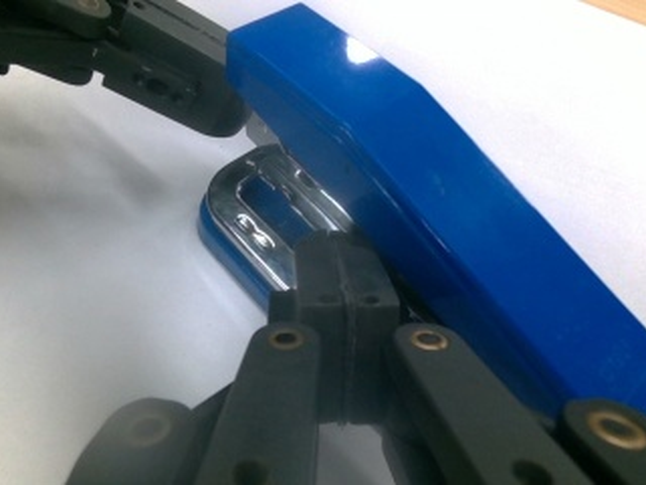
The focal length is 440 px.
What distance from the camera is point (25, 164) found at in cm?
14.8

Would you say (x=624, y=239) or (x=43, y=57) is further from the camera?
(x=624, y=239)

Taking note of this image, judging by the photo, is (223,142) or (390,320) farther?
(223,142)

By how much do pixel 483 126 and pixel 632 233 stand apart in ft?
0.201

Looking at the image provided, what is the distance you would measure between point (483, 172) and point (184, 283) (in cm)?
8.4

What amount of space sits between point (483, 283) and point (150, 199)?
4.24 inches

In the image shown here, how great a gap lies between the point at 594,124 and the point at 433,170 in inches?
5.03

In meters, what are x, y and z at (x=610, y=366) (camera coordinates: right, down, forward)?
(0.048, 0.021, 0.078)

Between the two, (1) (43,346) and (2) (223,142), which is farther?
(2) (223,142)

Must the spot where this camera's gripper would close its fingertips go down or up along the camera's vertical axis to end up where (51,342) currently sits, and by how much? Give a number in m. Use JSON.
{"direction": "down", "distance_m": 0.020}

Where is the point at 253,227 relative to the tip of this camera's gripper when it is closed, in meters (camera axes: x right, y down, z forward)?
(-0.019, -0.010, 0.004)

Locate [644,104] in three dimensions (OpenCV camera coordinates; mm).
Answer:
(128, -55, 184)

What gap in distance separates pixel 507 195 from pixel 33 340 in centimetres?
12.0

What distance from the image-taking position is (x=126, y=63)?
0.331 ft

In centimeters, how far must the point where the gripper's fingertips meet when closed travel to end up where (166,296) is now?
4.6

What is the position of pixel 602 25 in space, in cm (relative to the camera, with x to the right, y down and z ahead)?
(13.3, -10.4, 21.8)

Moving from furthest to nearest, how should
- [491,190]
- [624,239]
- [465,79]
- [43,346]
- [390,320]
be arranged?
1. [465,79]
2. [624,239]
3. [43,346]
4. [491,190]
5. [390,320]

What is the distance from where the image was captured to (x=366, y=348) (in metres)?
0.065

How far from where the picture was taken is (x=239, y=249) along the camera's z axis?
0.387 feet

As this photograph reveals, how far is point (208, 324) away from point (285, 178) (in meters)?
0.044

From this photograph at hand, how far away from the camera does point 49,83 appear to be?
17.5cm

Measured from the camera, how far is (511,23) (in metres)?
0.216

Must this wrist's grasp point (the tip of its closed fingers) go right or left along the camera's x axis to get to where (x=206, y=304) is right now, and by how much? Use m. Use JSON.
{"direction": "left", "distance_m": 0.033}

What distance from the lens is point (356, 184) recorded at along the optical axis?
0.285ft

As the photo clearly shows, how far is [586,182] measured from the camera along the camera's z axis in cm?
15.7

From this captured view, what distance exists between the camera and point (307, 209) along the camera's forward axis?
11.2 centimetres

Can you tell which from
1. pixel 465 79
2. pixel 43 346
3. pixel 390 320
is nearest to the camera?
pixel 390 320
